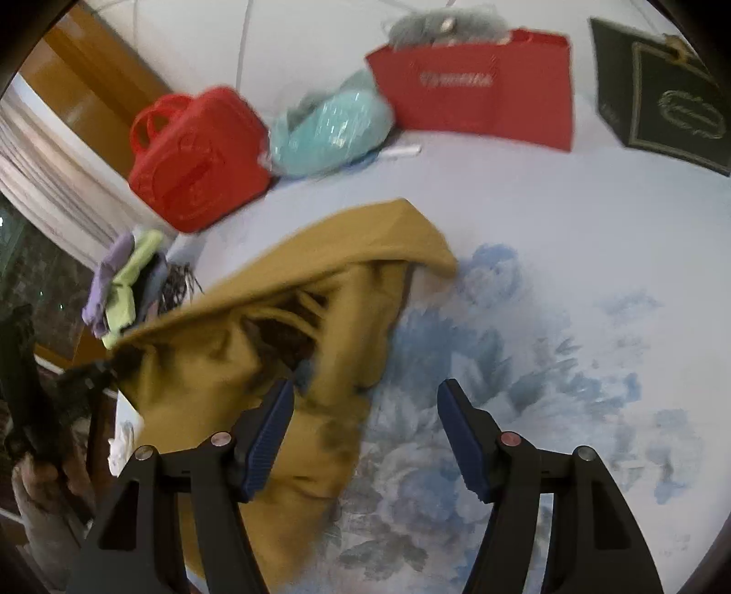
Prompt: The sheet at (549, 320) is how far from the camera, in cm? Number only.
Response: 18.0

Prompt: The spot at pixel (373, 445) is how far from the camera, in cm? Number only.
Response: 19.8

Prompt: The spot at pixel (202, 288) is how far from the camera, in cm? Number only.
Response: 42.4

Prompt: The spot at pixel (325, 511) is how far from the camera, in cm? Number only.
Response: 18.6

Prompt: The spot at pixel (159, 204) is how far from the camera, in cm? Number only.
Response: 43.3

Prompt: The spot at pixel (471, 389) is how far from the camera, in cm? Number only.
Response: 18.7

